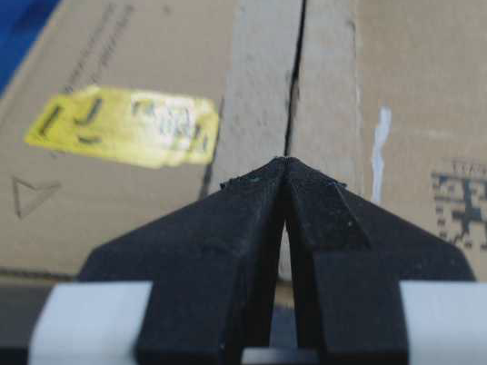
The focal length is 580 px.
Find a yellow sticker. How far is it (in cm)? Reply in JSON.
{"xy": [146, 129], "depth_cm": 21.1}
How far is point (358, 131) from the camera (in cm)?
21.9
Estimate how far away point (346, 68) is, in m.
0.245
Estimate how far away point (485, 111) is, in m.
0.233
